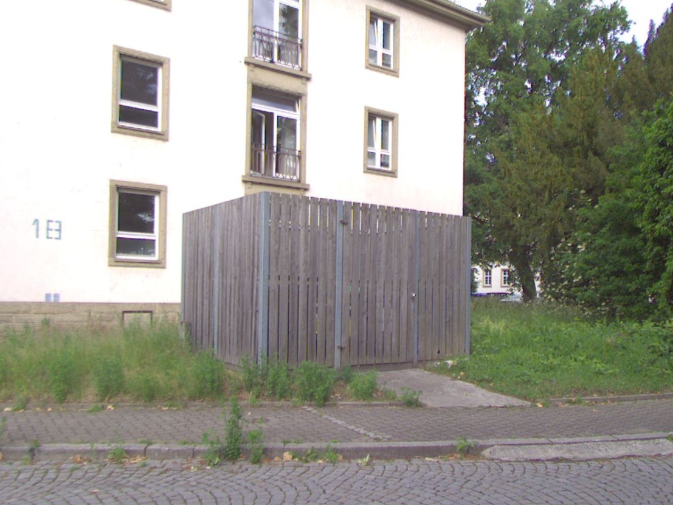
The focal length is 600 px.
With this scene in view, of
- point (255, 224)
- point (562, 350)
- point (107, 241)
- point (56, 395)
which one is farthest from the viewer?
point (107, 241)

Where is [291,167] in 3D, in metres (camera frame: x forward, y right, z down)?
(21.39, -1.58, -2.87)

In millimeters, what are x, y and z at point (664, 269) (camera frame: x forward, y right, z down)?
(15318, 8455, 415)

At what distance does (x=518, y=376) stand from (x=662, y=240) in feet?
26.5

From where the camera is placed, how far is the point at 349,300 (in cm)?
913

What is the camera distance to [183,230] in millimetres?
11002

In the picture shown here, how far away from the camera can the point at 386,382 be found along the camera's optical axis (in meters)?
8.18

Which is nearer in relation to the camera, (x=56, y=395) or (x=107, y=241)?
(x=56, y=395)

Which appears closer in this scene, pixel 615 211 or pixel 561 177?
pixel 615 211

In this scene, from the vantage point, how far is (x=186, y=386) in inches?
301

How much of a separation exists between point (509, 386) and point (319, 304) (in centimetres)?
290

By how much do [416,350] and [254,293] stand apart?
2928mm

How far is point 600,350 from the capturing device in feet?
32.3

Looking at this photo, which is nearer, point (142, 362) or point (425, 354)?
point (142, 362)

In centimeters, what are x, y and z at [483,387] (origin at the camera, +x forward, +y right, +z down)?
(844, 209, 184)

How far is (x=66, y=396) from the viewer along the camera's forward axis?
744cm

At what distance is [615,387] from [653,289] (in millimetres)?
7393

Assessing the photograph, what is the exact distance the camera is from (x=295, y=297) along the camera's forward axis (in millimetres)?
8603

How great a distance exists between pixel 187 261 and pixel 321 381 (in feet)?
14.5

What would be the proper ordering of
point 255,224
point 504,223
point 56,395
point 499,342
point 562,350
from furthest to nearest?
point 504,223, point 499,342, point 562,350, point 255,224, point 56,395

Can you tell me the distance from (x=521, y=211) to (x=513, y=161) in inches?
94.3

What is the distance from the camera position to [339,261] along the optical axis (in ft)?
29.7

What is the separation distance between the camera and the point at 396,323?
9611mm
